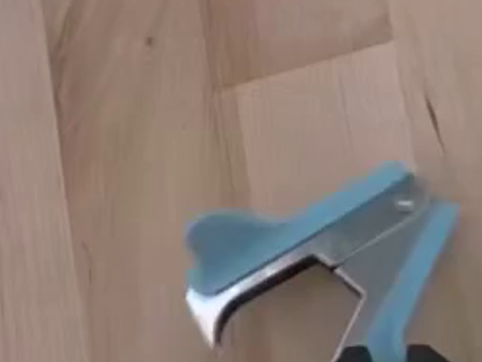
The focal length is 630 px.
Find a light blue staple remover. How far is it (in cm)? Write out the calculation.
Position in the image: (372, 231)
Opposite edges: (192, 222), (419, 297)
Span in the image = √((419 − 192)² + (297 − 222)²) = 239 px
Actual span ≈ 5.7 cm
Depth = focal length × actual span / span in the image = 630 × 5.7 / 239 = 15.0 cm
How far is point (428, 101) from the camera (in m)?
0.140
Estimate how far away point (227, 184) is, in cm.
15.3
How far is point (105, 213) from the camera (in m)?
0.162
